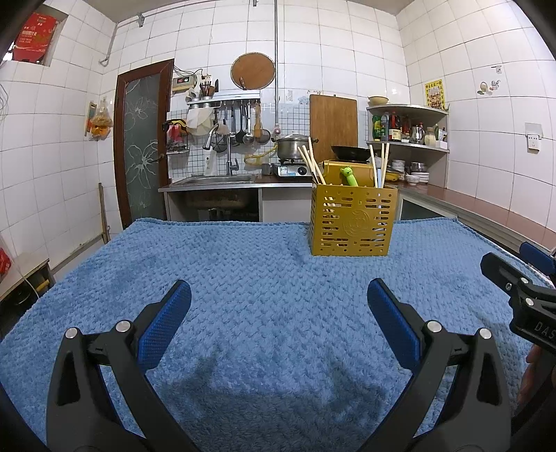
Query: I'd like the distance from the camera to the surface at (333,102).
Result: 158 centimetres
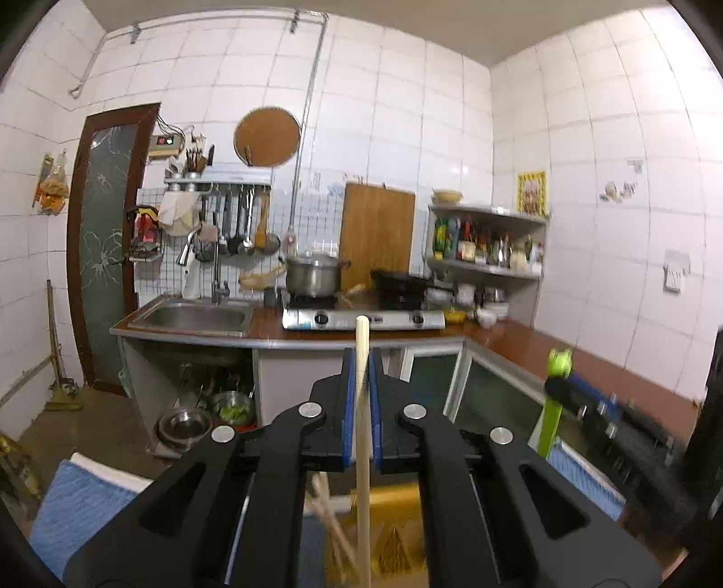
Query: I'd like the distance from the camera to the surface at (571,459).
Result: 40 centimetres
